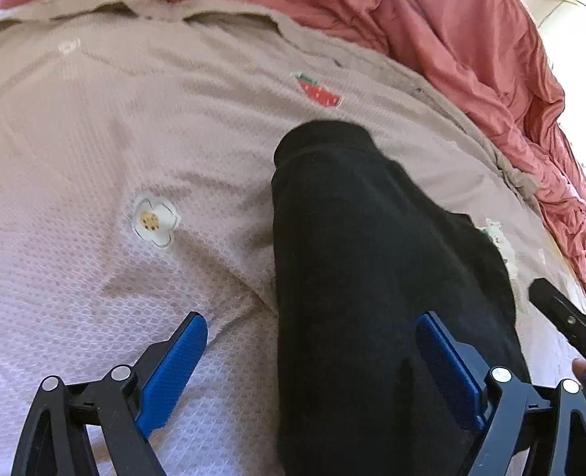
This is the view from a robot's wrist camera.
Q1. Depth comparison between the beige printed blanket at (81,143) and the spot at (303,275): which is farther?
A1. Probably the beige printed blanket at (81,143).

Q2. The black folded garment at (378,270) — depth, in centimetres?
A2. 12.4 cm.

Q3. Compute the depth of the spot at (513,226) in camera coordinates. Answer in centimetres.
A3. Close to 34.3 cm.

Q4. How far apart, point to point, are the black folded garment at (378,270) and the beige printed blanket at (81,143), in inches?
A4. Estimated: 8.4 in.

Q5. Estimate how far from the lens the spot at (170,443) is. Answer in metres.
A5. Its depth is about 0.095 m.

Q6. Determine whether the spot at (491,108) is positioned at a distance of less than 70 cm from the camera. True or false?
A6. True

